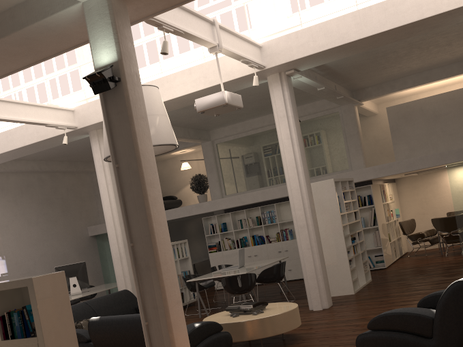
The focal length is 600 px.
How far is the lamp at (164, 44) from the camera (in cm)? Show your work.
Endpoints: (162, 29), (162, 55)
Real size ≈ 36.2 cm
Apparent size = 55 - 29 = 26 px
Distance = focal length * real size / apparent size = 600 * 36.2 / 26 = 835.4 cm
